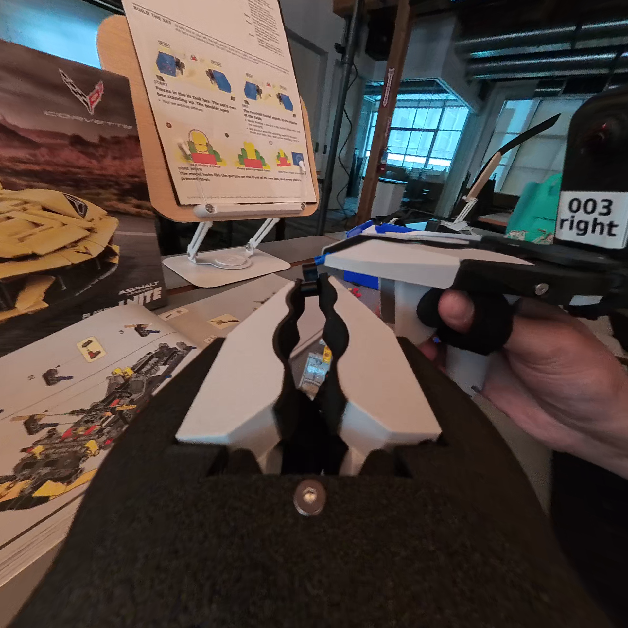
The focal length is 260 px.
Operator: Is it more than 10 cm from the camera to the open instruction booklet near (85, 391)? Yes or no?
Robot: Yes
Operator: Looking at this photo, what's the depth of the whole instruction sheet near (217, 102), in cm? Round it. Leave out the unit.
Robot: 40
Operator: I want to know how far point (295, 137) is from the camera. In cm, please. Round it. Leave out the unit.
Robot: 51
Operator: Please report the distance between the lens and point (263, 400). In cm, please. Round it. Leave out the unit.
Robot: 7
